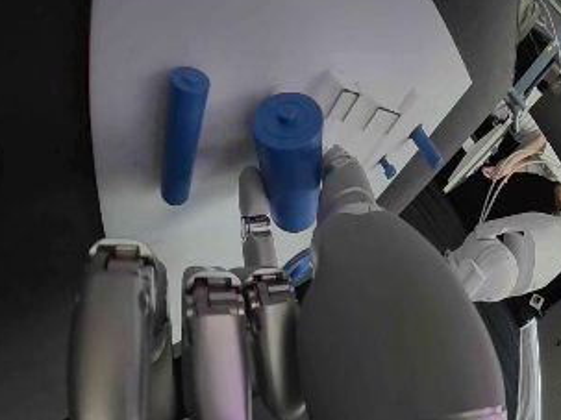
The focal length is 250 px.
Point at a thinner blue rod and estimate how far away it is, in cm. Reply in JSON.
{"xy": [180, 130], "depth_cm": 7.8}
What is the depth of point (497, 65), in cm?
29.2
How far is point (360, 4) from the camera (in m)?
0.10
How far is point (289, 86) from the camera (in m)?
0.12
